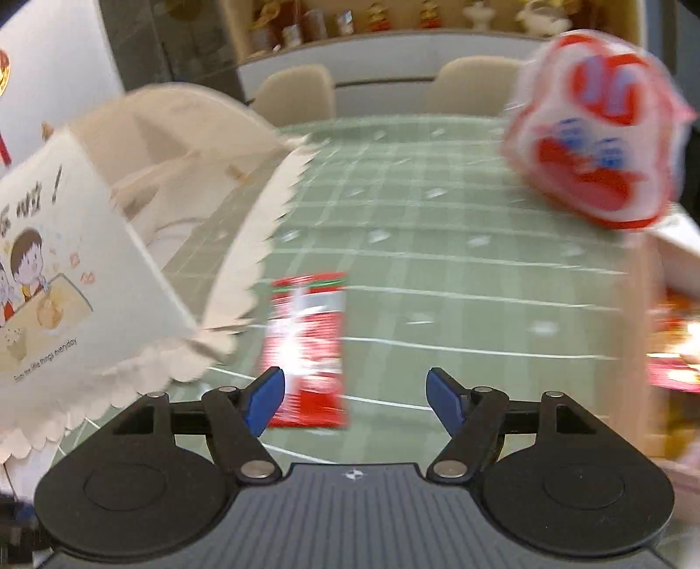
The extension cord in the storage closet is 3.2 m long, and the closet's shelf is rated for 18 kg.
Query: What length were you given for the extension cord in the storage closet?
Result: 3.2 m
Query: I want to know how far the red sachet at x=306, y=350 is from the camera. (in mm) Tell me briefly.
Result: Close to 240 millimetres.
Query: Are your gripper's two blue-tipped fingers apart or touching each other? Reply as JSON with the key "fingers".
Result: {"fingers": "apart"}
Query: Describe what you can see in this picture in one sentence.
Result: A gripper with two blue-tipped fingers faces a table with a green gridded cloth, on which a red packet lies, with a cartoon-printed white item, a red and white puffy bag and a box of items around it and chairs behind.
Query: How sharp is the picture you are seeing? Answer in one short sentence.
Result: The scene is somewhat blurry, especially towards the right.
